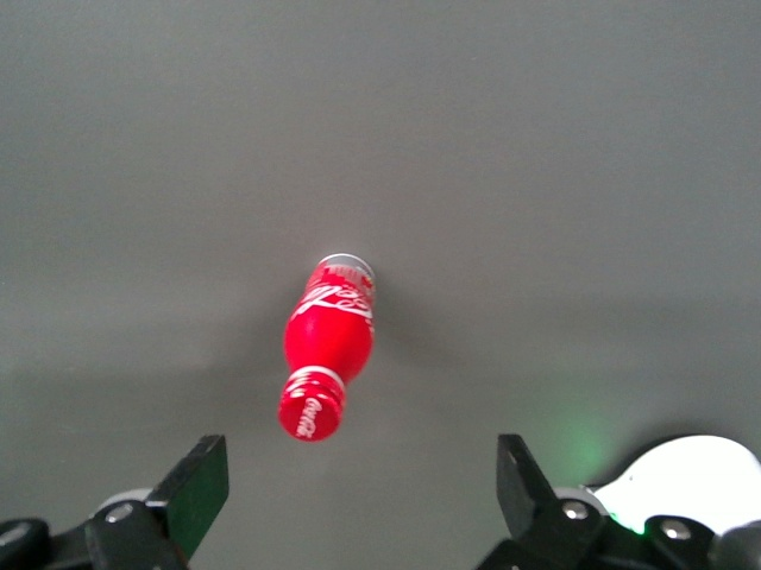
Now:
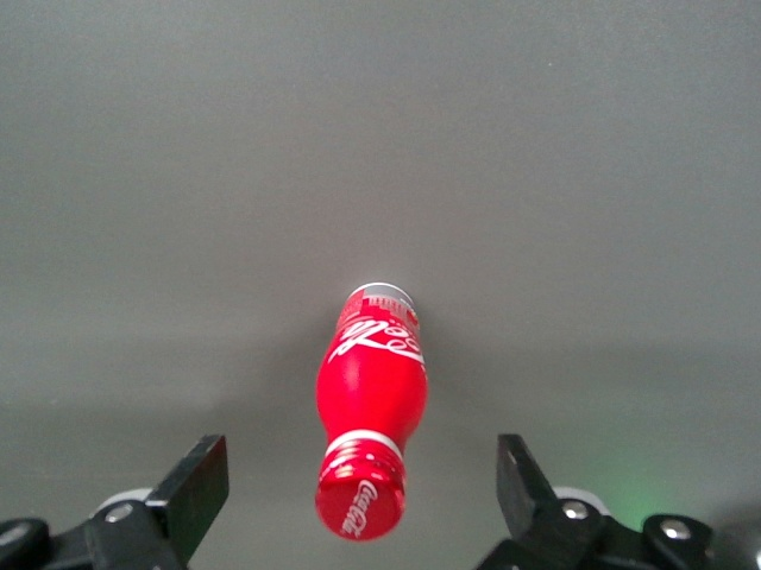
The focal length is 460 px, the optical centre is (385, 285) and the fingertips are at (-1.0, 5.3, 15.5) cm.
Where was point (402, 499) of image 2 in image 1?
[340, 412]
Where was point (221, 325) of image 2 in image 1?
[208, 297]
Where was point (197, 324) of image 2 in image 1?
[187, 297]
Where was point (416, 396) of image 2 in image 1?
[361, 343]
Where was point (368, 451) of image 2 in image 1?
[315, 379]
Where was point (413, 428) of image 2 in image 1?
[358, 366]
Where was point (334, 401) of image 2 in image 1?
[296, 348]
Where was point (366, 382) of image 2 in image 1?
[319, 333]
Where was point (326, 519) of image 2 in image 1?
[286, 427]
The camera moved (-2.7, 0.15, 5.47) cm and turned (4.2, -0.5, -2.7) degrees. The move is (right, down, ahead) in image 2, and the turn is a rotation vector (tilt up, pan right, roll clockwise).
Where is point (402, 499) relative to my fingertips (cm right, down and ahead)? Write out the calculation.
Match in image 1: (340, 412)
Lens distortion: small
With the camera's turn undone = (340, 412) rotated by (-4.2, 0.5, 2.7) degrees = (336, 447)
Shift in x = 336 - 402 = -66 px
Pixels from centre = 336 - 385 = -49 px
Depth = (focal length * move right - pixels from centre * move ahead) / shift = (460 * (-2.7) - (-49) * 5.47) / (-66) = (-1242 - (-268.03)) / (-66) = -973.97 / (-66) = 14.8 cm
Right of the camera = (x - centre x) * depth / focal length = (402 - 385) * 14.8 / 460 = 0.5 cm
Down from the camera = (y - centre y) * depth / focal length = (499 - 285) * 14.8 / 460 = 6.9 cm
Offset = (right, down, depth) - fingertips = (0.5, 6.9, 14.8) - (-1.0, 5.3, 15.5) = (1.5, 1.6, -0.7) cm
Between the fingers? maybe
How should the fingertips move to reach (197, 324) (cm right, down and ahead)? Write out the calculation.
Match in image 1: (187, 297)
Lens distortion: small
With the camera's turn undone = (187, 297) rotated by (-4.2, 0.5, 2.7) degrees = (190, 321)
Shift in x = 190 - 197 = -7 px, too small to triangulate
Depth by eye ~ 31.9 cm
Right of the camera = (x - centre x) * depth / focal length = (197 - 385) * 31.9 / 460 = -13.0 cm
Down from the camera = (y - centre y) * depth / focal length = (324 - 285) * 31.9 / 460 = 2.7 cm
Offset = (right, down, depth) - fingertips = (-13.0, 2.7, 31.9) - (-1.0, 5.3, 15.5) = (-12.0, -2.6, 16.4) cm
Between the fingers? no
